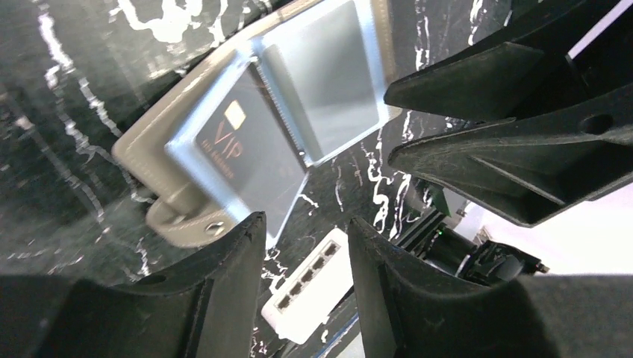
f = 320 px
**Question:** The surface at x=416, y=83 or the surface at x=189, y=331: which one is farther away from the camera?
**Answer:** The surface at x=416, y=83.

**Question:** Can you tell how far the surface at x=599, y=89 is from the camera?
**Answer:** About 0.144 meters.

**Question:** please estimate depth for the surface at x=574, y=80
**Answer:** About 0.154 meters.

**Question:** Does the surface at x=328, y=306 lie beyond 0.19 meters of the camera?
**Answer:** Yes.

